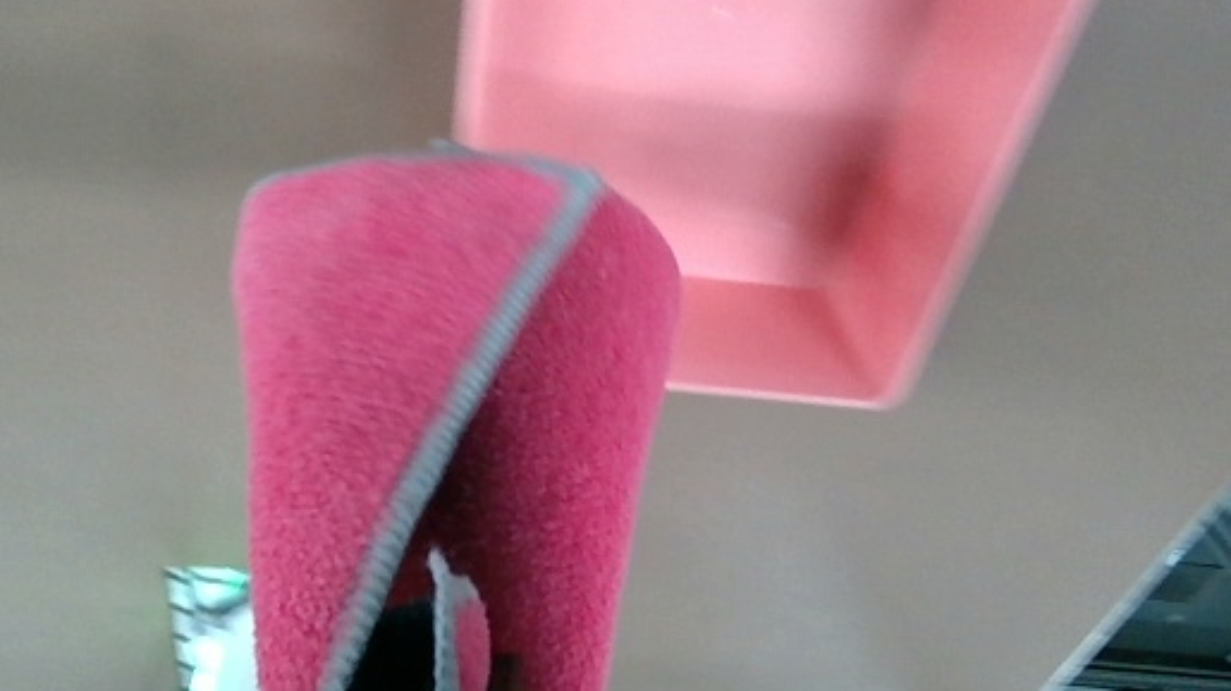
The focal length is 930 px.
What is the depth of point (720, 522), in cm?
68.8
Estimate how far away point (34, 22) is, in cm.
45.6
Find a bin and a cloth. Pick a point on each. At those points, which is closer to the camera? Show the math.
Bin: at (801, 60), depth: about 47.6 cm
Cloth: at (462, 438), depth: about 18.2 cm
Compare the depths: 18.2 < 47.6
Answer: cloth
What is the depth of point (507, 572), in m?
0.172
